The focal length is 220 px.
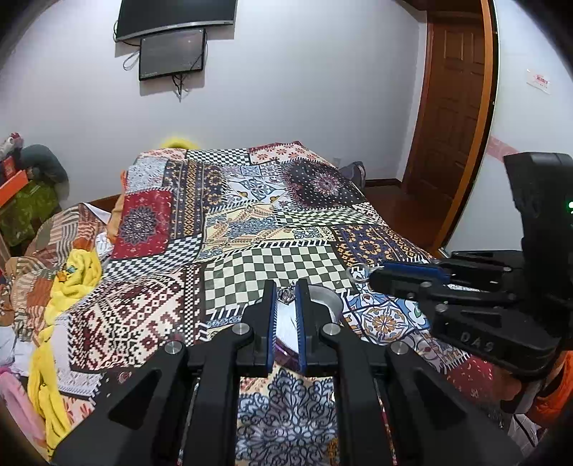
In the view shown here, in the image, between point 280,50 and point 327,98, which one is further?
point 327,98

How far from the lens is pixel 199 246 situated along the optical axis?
0.437m

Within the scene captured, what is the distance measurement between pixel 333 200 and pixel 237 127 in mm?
991

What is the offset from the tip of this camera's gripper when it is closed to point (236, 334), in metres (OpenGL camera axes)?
(-0.019, -0.005, 0.055)

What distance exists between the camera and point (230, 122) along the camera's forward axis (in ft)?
4.210

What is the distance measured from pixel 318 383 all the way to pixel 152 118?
149.9 centimetres

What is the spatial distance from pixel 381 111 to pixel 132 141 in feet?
6.426

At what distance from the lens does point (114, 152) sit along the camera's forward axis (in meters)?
1.042

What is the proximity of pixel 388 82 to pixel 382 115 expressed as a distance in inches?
12.65

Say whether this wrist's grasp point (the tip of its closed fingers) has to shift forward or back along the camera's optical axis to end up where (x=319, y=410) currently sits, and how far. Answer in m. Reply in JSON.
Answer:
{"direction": "forward", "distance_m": 0.020}

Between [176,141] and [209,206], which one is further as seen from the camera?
[176,141]

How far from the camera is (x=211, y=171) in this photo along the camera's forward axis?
25.51 inches

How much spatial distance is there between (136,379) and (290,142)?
1.639m

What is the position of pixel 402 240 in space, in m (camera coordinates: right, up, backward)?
(0.237, -0.019, -0.409)

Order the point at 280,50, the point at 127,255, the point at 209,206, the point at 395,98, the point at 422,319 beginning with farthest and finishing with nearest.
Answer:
1. the point at 395,98
2. the point at 280,50
3. the point at 209,206
4. the point at 127,255
5. the point at 422,319

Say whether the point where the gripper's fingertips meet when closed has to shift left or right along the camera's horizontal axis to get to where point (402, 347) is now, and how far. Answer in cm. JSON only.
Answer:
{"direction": "right", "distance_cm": 4.3}

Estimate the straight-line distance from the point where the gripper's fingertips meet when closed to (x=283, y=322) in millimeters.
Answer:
103

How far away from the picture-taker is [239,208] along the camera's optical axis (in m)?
0.543

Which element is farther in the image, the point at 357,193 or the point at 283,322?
the point at 357,193

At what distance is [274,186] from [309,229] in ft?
1.037

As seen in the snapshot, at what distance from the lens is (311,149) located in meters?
1.626

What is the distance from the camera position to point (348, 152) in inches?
69.18

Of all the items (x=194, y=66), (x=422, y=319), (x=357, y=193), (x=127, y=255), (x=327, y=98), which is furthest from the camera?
(x=327, y=98)

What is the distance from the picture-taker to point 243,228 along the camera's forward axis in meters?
0.458

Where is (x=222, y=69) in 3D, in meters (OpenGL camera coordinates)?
(-0.395, 0.993, -1.041)

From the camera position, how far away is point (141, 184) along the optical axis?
51.8 cm

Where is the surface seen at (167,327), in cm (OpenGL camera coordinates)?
(-14.7, -11.8, -22.2)
